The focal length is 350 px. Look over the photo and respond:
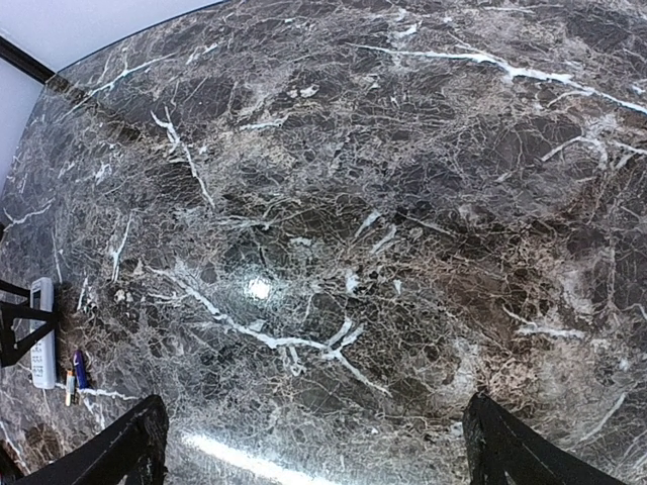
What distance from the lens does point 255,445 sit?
8.68 inches

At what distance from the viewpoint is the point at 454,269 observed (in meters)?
0.207

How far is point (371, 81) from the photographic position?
10.18 inches

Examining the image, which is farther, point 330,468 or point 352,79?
point 352,79

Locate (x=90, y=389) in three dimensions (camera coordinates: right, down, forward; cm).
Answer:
(-23.3, 15.2, 28.7)

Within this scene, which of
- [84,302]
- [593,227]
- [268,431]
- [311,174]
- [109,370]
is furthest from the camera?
[84,302]

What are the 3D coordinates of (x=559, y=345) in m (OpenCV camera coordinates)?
(0.153, 0.063, 0.172)

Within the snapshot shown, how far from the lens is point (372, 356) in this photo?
0.211 meters

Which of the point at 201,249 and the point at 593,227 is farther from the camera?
the point at 201,249

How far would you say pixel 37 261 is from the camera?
0.372 metres

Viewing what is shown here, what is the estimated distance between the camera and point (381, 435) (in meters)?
0.196

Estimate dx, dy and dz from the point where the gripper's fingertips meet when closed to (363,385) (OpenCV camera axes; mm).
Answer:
(31, 39, 115)

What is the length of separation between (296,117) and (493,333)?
0.220 m

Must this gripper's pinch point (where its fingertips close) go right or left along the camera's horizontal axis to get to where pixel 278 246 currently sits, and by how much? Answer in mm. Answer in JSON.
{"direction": "left", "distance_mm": 26}

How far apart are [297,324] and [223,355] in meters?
0.064

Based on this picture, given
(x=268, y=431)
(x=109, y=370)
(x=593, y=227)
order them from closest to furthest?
1. (x=593, y=227)
2. (x=268, y=431)
3. (x=109, y=370)

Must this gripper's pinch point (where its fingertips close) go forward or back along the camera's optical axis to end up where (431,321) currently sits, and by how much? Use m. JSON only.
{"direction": "forward", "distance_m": 0.110}

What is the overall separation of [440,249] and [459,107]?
0.110 metres

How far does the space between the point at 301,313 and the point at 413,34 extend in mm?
251

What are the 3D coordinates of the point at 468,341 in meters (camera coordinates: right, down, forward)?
(0.095, 0.060, 0.193)

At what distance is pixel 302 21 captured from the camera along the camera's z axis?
302 millimetres

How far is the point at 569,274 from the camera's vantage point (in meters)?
0.179

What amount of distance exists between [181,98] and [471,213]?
30.6 centimetres

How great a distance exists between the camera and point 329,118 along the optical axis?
0.263 m

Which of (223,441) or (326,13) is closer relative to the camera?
(223,441)

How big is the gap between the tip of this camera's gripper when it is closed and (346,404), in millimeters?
128

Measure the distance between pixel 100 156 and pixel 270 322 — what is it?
0.311m
